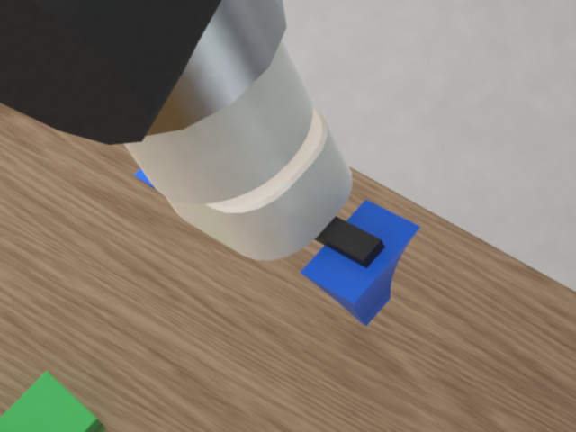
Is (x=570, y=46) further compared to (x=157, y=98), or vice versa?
(x=570, y=46)

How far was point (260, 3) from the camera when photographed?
410 mm

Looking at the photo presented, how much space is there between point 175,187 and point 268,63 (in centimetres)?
6.4

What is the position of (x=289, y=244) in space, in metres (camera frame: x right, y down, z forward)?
(0.001, 0.011, 0.467)

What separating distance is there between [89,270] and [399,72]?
3.396 ft

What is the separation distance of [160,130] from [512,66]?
1440mm

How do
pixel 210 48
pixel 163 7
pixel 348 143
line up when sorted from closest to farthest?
pixel 163 7, pixel 210 48, pixel 348 143

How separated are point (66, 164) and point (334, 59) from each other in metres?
0.986

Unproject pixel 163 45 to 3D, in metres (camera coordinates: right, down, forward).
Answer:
(-0.037, -0.050, 0.358)

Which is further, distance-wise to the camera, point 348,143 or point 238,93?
point 348,143

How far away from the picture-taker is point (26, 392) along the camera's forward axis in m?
0.762

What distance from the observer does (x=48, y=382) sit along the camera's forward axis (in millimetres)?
764

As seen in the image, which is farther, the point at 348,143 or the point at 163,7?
the point at 348,143

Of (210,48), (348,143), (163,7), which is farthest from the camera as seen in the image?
(348,143)

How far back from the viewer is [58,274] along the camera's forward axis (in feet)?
2.712

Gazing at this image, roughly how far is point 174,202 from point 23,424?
1.042 feet

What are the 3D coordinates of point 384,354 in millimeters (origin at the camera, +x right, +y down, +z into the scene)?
(64, 92, 810)

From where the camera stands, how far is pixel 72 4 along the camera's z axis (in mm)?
329

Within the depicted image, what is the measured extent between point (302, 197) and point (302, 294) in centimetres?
37.1

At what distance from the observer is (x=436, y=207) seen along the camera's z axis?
5.639 feet

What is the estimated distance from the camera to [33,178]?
85.0 centimetres

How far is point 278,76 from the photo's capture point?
0.436 meters

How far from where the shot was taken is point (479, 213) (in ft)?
5.630
